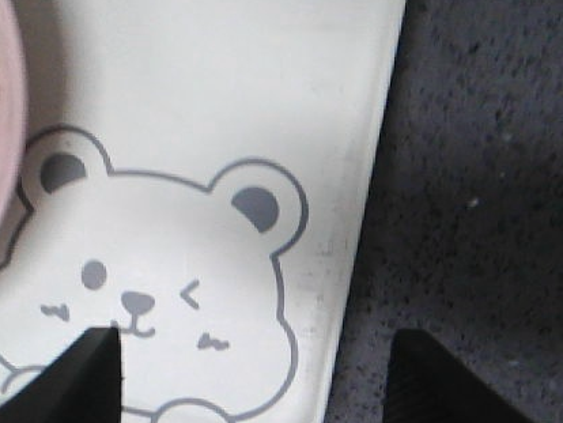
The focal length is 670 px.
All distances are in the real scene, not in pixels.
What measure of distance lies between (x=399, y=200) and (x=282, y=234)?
0.041m

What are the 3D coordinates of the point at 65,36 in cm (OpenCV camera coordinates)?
(-7.6, -6.2, 23.5)

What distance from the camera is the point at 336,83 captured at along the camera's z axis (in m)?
0.224

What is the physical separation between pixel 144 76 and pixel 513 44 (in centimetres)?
12.2

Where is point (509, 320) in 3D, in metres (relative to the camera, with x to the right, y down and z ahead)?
(0.074, 0.036, 0.224)

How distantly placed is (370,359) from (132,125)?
11.5 cm

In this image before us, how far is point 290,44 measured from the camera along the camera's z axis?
0.740 feet

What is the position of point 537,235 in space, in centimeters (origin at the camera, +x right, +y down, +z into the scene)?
(8.2, 0.8, 22.1)

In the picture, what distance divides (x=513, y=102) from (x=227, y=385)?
5.25 inches

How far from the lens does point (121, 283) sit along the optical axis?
0.771 feet

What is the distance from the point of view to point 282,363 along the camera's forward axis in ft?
0.754

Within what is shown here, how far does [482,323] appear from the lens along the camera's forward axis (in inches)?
8.87

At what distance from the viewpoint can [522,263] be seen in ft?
0.729

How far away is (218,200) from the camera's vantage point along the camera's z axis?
23.0 cm

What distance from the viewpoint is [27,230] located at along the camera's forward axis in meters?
0.239

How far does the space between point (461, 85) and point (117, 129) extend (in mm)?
117

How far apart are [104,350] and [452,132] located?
0.500 ft

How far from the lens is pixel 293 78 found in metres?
0.226
